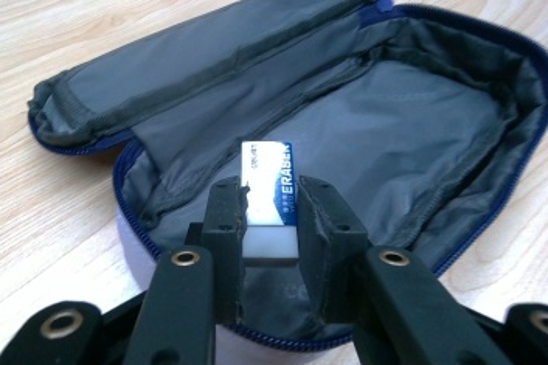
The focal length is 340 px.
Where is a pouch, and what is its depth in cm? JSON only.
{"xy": [405, 92], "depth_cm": 20.4}
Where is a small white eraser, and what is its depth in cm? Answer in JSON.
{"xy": [266, 170], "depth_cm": 11.3}
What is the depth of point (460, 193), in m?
0.147
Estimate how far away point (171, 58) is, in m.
0.183
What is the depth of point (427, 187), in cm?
15.2
